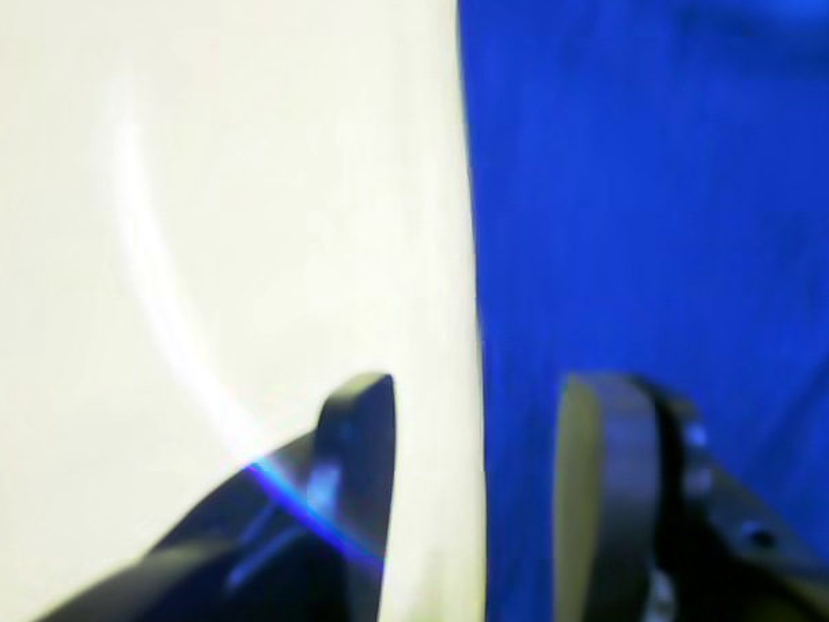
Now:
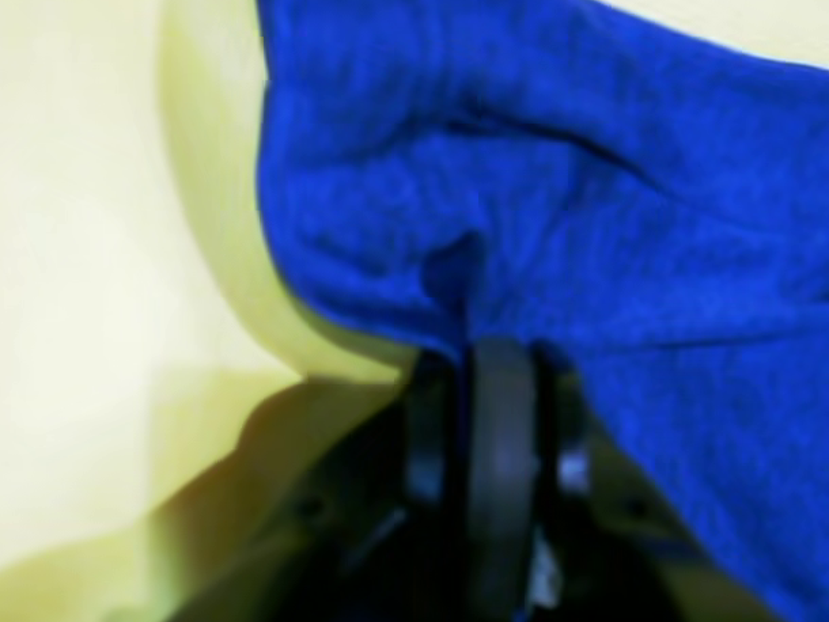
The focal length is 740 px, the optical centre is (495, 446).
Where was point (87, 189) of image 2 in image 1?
out of view
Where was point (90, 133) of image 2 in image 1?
out of view
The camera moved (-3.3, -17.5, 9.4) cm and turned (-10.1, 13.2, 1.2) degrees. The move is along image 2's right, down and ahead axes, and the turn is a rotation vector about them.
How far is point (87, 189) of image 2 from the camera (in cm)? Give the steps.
Same point in image 1: out of view, so can't triangulate
Depth: about 9.7 cm
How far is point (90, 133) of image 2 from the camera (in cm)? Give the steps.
Same point in image 1: out of view, so can't triangulate
Depth: about 9.6 cm
